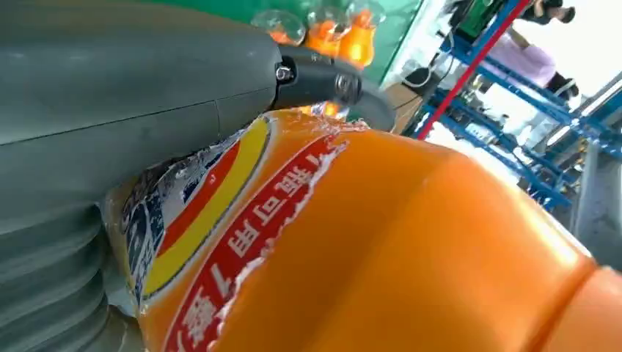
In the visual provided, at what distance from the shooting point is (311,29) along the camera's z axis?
1.447 ft
